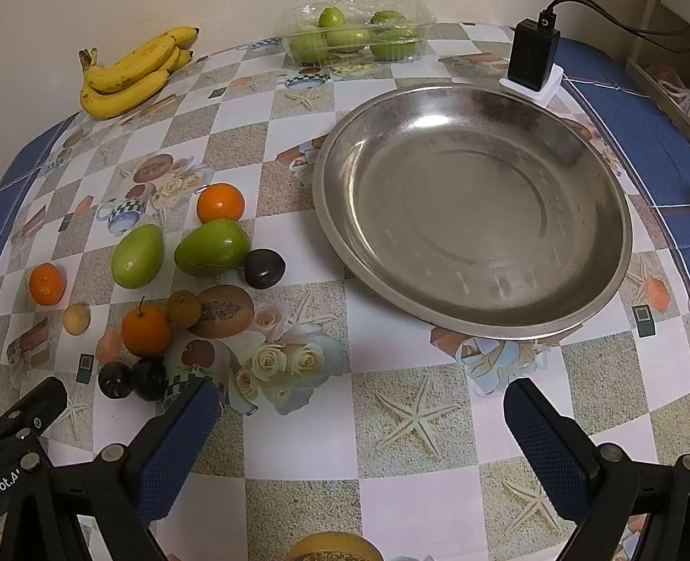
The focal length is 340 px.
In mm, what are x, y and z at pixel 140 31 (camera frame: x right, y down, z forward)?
(-345, -412, 370)

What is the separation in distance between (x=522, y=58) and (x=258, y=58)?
345 mm

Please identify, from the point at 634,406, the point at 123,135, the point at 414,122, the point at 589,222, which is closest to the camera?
the point at 634,406

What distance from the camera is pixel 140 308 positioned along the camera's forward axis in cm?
19.5

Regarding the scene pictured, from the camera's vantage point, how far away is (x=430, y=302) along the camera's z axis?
0.649ft

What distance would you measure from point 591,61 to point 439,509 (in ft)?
2.042

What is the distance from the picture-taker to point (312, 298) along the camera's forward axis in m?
0.215

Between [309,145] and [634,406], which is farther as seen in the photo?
[309,145]

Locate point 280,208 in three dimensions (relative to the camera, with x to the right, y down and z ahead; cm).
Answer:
(-4.9, -5.5, 25.3)

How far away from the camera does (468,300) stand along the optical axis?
201mm

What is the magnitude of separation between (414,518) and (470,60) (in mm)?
460

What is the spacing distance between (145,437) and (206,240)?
0.156m

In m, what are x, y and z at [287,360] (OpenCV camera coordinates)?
(-0.034, 0.048, 0.197)

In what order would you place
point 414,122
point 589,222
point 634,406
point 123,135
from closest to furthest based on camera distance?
1. point 634,406
2. point 589,222
3. point 414,122
4. point 123,135

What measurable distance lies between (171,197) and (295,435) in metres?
0.233

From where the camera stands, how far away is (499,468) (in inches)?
5.99

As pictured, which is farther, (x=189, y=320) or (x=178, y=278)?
(x=178, y=278)

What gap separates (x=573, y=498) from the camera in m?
0.054

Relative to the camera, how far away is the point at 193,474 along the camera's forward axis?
0.168 m

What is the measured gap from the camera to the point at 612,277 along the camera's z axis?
6.37 inches

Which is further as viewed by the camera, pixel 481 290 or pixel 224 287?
pixel 224 287

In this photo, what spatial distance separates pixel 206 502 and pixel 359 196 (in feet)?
0.757

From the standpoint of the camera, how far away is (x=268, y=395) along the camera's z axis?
0.189 metres
